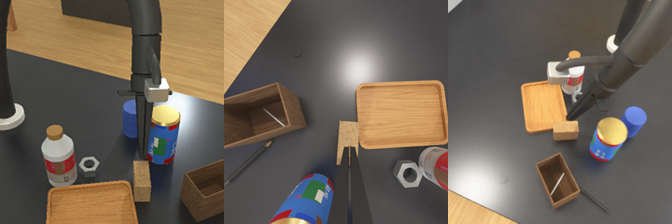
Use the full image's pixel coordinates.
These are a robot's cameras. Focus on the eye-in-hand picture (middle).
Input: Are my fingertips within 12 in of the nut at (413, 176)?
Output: Yes
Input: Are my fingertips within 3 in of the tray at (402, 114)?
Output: No
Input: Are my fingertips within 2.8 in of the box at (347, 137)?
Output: Yes
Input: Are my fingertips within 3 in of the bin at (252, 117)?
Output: No
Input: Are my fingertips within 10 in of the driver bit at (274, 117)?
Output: Yes
